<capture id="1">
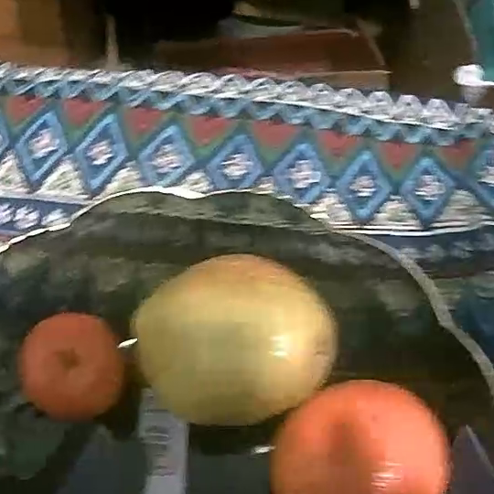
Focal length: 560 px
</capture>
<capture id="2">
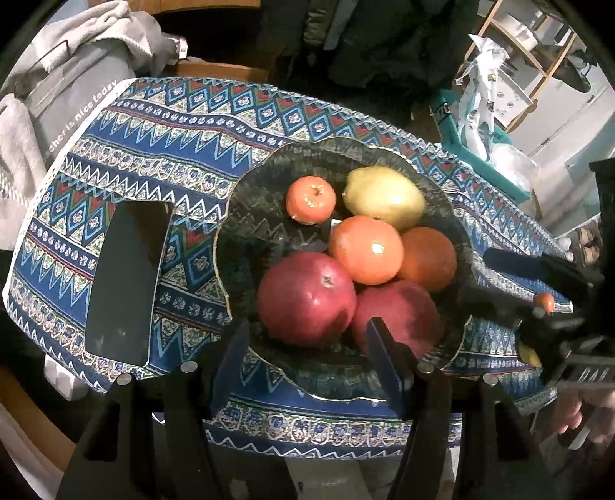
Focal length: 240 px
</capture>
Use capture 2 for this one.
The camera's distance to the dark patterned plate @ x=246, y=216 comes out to 228 mm.
